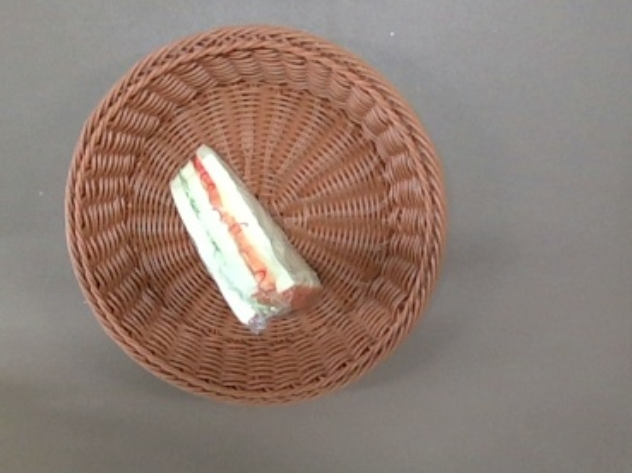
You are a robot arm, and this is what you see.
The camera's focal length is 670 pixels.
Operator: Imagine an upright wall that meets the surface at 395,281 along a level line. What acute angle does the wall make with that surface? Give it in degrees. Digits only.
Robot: 30
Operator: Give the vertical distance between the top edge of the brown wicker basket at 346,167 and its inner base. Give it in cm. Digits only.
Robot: 4.4
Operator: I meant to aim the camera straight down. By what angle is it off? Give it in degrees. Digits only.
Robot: 10
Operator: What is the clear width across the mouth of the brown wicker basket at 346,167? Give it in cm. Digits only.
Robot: 27.4
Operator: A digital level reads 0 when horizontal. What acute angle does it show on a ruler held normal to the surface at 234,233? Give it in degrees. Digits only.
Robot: 49
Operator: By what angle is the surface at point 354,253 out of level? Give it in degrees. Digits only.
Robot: 1
